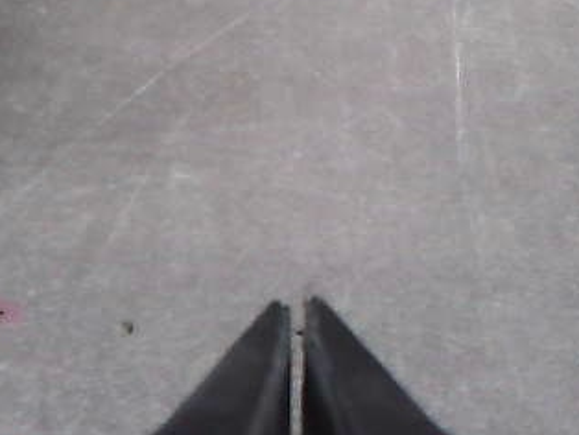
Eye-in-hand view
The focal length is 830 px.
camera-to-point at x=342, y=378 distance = 9.8 centimeters
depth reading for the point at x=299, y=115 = 34.0 centimeters
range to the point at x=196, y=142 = 31.8 centimeters
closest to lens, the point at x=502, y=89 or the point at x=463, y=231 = The point at x=463, y=231
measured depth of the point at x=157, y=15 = 38.0 centimeters
